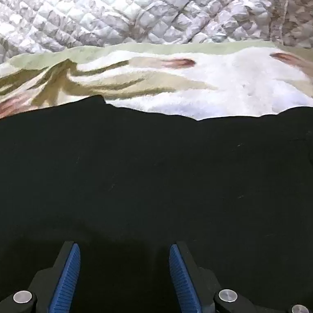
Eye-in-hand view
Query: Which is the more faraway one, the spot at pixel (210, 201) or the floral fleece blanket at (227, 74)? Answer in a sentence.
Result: Comparing the spot at pixel (210, 201) with the floral fleece blanket at (227, 74), the object at greater depth is the floral fleece blanket at (227, 74).
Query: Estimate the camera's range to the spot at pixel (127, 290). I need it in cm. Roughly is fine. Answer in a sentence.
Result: The camera's distance to the spot at pixel (127, 290) comes out to 12 centimeters.
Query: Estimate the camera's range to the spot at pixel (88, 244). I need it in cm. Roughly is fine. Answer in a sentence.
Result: Looking through the camera, the spot at pixel (88, 244) is about 14 centimeters away.
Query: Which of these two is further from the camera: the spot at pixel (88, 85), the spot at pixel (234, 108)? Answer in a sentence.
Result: Out of the spot at pixel (88, 85) and the spot at pixel (234, 108), the one further from the camera is the spot at pixel (88, 85).
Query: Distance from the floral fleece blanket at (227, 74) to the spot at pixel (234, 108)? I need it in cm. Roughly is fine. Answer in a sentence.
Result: From the spot at pixel (234, 108) to the floral fleece blanket at (227, 74) it is 9 centimeters.
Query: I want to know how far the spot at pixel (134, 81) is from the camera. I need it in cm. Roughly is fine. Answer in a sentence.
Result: The z-distance from the camera to the spot at pixel (134, 81) is 31 centimeters.
